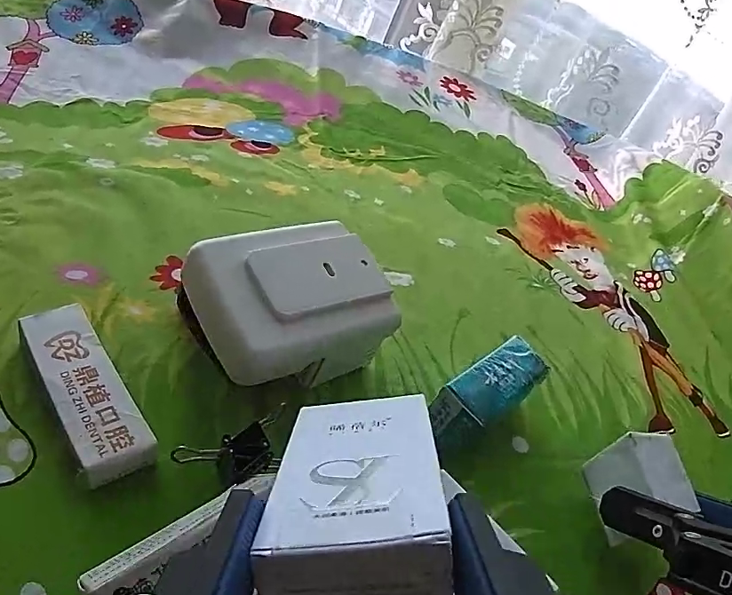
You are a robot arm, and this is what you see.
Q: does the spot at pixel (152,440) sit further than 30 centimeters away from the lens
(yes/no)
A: no
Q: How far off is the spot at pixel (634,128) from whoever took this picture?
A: approximately 68 centimeters
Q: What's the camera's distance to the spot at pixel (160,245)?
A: approximately 28 centimeters
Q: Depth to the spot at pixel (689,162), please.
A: approximately 71 centimeters
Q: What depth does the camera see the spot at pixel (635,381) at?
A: approximately 35 centimeters
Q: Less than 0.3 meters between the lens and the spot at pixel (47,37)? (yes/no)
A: no
